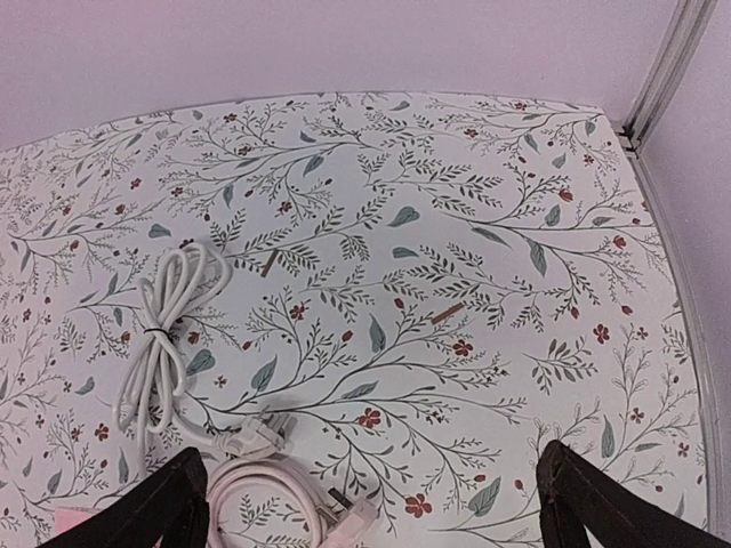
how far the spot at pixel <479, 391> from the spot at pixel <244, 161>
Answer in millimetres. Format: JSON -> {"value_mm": 336}
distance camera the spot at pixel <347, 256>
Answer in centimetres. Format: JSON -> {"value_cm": 34.5}
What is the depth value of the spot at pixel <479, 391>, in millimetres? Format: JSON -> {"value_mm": 282}
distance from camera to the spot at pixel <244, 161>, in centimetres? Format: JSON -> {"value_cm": 41.2}
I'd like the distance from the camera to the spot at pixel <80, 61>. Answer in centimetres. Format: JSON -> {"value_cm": 38.7}
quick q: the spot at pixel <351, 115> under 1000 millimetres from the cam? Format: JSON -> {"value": true}
